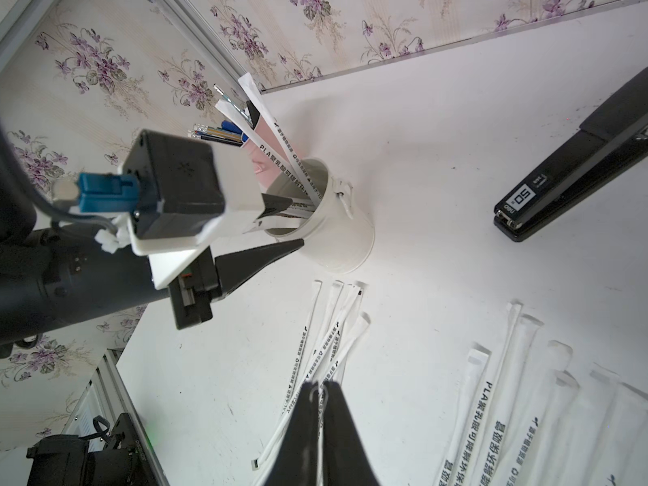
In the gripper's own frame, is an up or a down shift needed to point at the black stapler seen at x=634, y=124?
Up
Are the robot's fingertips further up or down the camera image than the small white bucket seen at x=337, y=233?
Down
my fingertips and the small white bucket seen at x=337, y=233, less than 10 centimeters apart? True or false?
False
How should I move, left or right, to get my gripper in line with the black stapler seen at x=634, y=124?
Right
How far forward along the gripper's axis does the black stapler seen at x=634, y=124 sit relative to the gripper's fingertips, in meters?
0.154 meters
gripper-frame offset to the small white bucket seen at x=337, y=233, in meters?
Right by 0.023 meters, down by 0.037 meters and forward by 0.204 meters
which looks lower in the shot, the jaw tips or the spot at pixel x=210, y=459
The spot at pixel x=210, y=459
